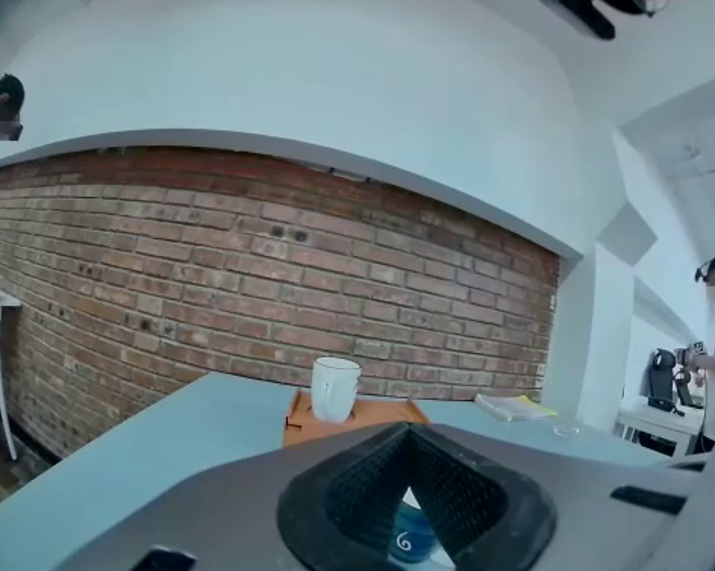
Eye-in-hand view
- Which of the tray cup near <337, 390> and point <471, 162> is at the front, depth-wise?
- The tray cup near <337, 390>, by the look of it.
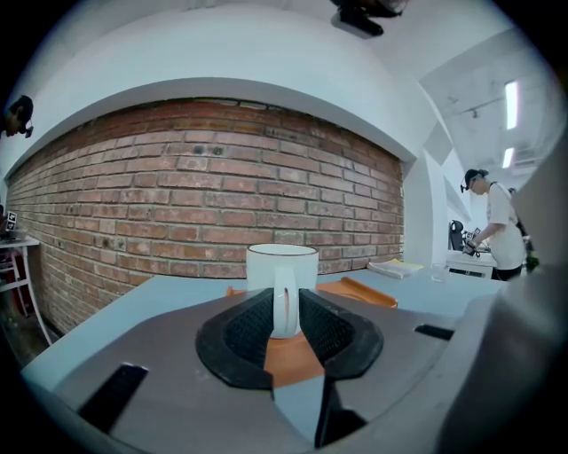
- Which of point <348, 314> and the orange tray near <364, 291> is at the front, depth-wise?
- Point <348, 314>, by the look of it.
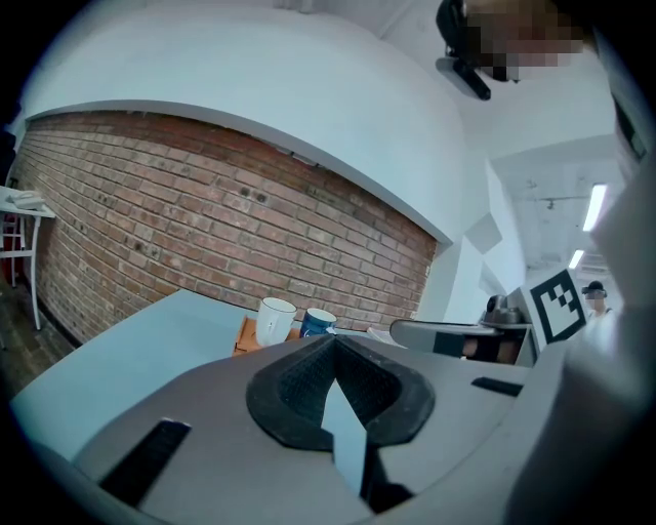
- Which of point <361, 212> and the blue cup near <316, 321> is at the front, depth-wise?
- The blue cup near <316, 321>, by the look of it.
